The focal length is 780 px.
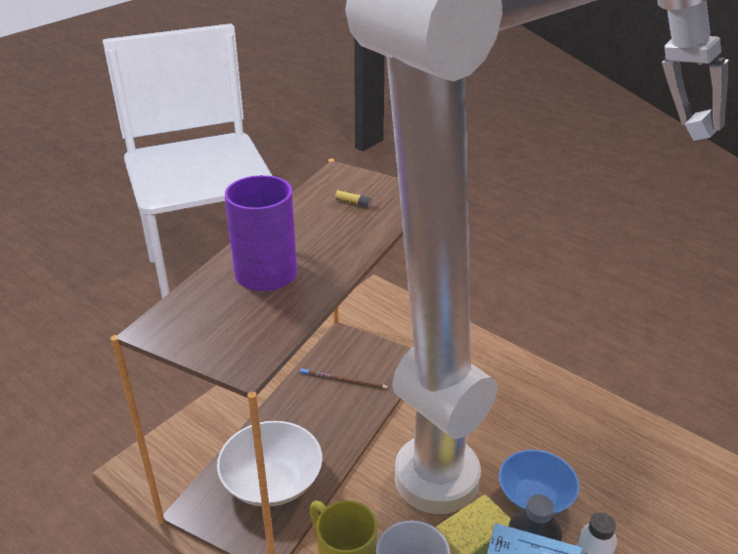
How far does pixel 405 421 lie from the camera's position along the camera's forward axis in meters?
1.190

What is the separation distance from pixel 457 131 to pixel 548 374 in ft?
2.190

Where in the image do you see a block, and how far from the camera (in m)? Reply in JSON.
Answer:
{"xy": [700, 125], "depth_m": 1.145}

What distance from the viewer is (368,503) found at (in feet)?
3.504

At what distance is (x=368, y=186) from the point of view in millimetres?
1118

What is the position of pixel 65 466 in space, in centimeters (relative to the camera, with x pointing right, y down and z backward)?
(-84.3, 52.8, -215.8)

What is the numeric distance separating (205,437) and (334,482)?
216 millimetres

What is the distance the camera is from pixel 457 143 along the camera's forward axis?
2.369 feet

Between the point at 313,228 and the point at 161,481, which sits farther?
the point at 161,481

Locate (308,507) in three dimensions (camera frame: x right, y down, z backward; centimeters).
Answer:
(-8.2, 31.3, -105.3)

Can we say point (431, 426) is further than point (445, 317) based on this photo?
Yes

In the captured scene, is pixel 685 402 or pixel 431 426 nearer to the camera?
pixel 431 426

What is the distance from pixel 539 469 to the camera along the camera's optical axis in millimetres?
1103

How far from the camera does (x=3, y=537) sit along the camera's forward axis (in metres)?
1.973

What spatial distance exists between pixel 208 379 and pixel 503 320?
1.972 meters

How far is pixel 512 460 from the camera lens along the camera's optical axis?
1095mm

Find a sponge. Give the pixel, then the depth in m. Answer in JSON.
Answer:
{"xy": [471, 532], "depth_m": 0.984}

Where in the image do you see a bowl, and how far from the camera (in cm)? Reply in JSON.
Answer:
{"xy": [539, 479], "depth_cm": 109.8}

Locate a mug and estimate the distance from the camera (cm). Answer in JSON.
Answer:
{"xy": [262, 232], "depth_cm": 87.0}

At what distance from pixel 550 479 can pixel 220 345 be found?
0.531 meters

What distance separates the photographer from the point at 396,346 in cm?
131.7
